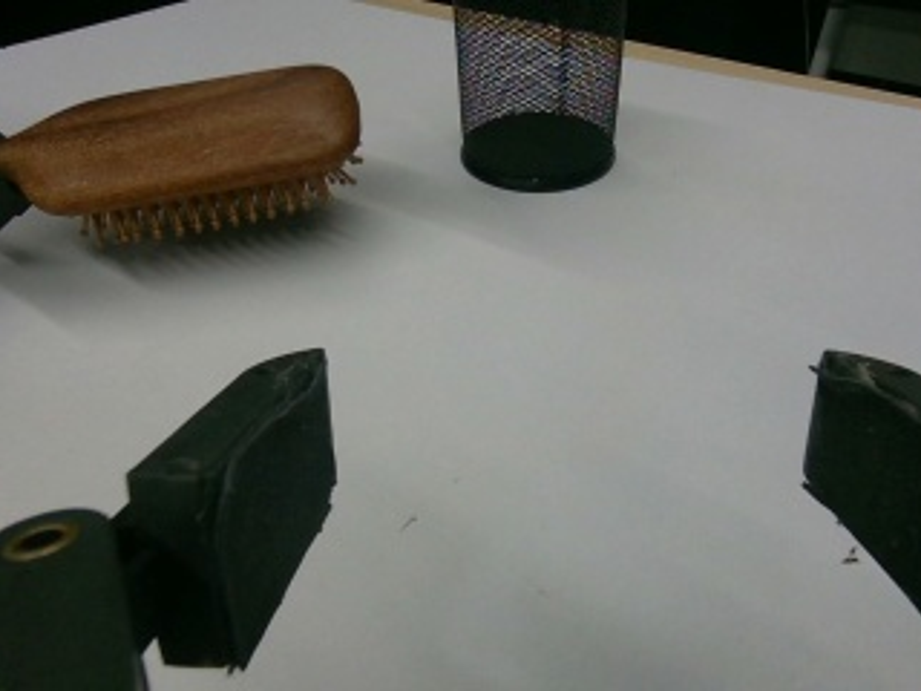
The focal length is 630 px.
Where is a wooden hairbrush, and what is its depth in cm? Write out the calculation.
Pixel: (194, 156)
Opposite edges: (22, 187), (357, 131)
Span in the image = sqrt((357 - 22)^2 + (187 - 131)^2) = 340 px
Physical span ≈ 13.0 cm
Distance from the camera = focal length * physical span / span in the image = 630 * 13.0 / 340 = 24.1 cm
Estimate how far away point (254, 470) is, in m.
0.069
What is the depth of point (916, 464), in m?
0.076
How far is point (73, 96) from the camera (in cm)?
41.0
